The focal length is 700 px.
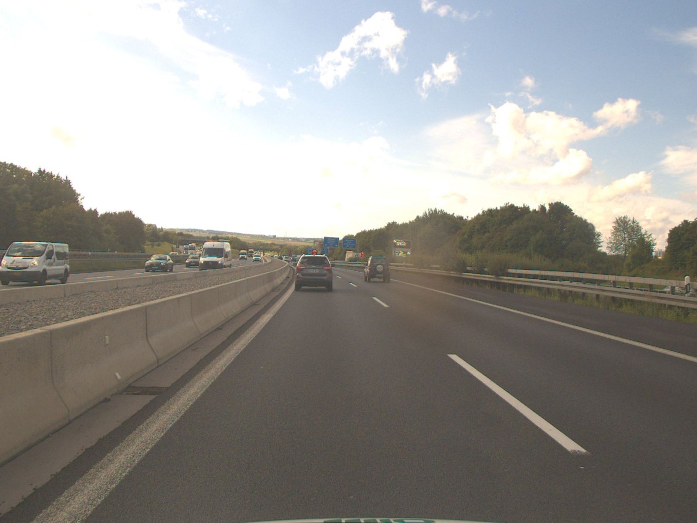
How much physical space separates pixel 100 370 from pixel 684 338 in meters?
11.6

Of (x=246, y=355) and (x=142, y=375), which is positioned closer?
(x=142, y=375)

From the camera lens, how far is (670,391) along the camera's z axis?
847 centimetres

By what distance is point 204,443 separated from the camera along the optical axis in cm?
590

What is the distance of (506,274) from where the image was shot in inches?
1548

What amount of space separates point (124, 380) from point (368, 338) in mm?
6250

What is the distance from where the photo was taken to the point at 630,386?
8.76 metres

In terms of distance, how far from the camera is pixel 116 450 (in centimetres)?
567

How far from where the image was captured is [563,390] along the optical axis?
863 cm

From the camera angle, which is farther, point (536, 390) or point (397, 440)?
point (536, 390)

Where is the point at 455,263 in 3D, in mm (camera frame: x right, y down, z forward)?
(7586, 108, 50000)

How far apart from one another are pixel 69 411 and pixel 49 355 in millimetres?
539

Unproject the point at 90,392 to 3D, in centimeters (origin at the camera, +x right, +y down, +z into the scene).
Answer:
(-265, 128, 721)

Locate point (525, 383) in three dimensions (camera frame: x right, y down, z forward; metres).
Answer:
(2.25, 1.48, 8.97)

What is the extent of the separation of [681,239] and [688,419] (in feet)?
217

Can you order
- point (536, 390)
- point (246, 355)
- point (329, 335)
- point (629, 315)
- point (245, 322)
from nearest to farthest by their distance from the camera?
point (536, 390) < point (246, 355) < point (329, 335) < point (245, 322) < point (629, 315)

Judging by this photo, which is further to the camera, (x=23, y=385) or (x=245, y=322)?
(x=245, y=322)

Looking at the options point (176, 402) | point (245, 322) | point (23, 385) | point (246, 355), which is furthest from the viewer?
point (245, 322)

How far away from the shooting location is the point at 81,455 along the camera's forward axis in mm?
5594

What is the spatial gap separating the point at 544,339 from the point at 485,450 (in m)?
8.54

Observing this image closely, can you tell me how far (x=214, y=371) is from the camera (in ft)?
31.7

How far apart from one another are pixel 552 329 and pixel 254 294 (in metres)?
12.0

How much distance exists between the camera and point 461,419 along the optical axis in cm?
690
